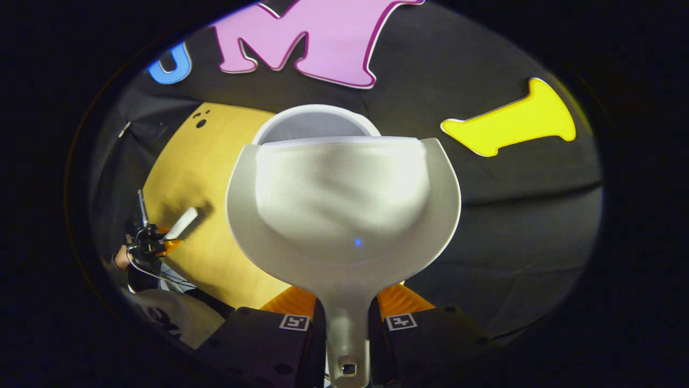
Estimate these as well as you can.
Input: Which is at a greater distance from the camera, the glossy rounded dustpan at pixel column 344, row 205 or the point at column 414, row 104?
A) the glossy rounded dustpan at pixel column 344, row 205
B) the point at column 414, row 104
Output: B) the point at column 414, row 104
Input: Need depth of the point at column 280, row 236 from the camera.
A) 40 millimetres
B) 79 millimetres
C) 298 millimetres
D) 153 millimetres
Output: D) 153 millimetres
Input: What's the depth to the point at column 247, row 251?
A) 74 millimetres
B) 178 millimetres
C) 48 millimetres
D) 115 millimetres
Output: D) 115 millimetres
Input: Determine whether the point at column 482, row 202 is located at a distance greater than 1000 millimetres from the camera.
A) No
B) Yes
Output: A) No
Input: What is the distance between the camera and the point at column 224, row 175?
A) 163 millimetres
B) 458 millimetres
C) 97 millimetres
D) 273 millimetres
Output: B) 458 millimetres
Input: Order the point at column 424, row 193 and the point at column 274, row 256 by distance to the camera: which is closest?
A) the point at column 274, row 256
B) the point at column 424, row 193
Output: A) the point at column 274, row 256
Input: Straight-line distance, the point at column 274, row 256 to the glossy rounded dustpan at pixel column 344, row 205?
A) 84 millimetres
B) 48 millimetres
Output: A) 84 millimetres
